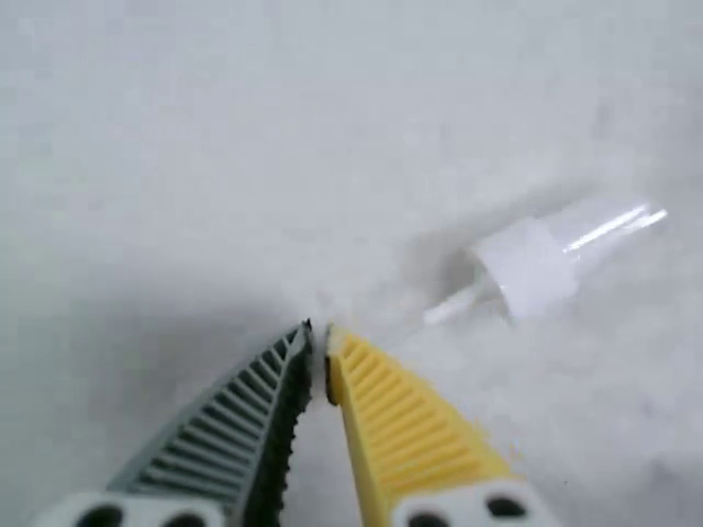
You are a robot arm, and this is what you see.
Operator: How far from the camera would you say the point at (207, 18) is (mm)? Roughly is fine. Number only.
Robot: 105
Operator: What distance separates the point at (435, 160) from the camera (mm)? Roughly is fine. Number only.
Robot: 125
Operator: Is the point at (201, 320) more distant from the camera than 70 mm? Reply YES or NO.
Robot: YES.
